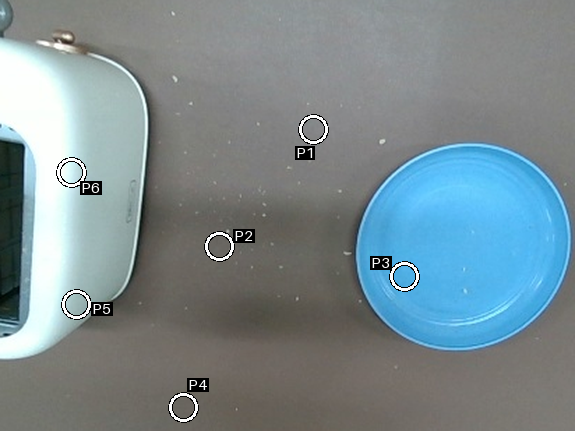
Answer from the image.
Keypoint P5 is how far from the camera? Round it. 16 inches
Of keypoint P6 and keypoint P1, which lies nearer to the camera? Keypoint P6
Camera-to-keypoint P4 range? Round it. 22 inches
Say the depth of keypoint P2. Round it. 21 inches
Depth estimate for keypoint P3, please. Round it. 20 inches
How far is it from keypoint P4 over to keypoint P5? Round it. 8 inches
